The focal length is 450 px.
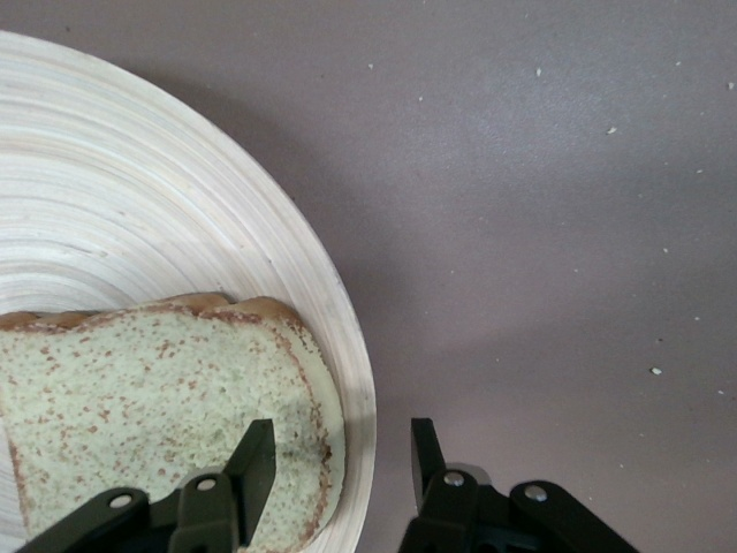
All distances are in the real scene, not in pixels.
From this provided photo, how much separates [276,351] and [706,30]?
0.764 ft

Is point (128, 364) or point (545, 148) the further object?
point (545, 148)

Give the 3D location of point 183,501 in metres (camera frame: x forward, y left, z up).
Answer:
(0.107, 0.046, -0.054)

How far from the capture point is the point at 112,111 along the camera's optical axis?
159 mm

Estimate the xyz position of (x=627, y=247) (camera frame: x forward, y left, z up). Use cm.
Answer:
(21.0, -12.1, 1.5)

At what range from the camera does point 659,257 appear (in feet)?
0.693

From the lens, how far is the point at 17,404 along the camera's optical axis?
17.7cm

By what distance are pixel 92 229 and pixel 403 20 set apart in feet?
0.527

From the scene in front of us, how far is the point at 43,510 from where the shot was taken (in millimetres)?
185

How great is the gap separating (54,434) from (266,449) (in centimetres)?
9.6

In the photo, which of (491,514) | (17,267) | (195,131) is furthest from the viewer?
(17,267)

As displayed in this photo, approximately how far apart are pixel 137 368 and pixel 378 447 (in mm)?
118

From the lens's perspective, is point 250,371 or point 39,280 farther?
point 39,280

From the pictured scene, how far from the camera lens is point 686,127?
203 millimetres

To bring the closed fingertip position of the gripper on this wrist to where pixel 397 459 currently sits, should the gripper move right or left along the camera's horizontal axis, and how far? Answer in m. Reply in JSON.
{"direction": "right", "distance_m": 0.024}

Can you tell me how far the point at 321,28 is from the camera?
194 millimetres

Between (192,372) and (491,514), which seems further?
(192,372)

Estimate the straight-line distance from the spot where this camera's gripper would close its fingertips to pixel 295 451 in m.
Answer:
0.019

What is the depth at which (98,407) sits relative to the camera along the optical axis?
6.83 inches

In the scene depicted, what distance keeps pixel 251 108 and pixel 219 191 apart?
54mm

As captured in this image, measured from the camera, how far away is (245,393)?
0.167 m

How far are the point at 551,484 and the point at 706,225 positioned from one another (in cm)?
17.1

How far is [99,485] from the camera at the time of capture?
0.584ft

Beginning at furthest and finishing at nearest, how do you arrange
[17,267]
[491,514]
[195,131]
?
[17,267]
[195,131]
[491,514]

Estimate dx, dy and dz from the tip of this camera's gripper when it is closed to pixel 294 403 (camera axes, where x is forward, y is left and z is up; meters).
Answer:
(0.002, 0.018, 0.013)

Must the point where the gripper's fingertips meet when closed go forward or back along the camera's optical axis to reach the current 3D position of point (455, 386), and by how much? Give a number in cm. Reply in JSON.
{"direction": "forward", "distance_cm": 5.4}

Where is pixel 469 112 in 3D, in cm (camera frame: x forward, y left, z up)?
(20.0, -4.4, 7.5)
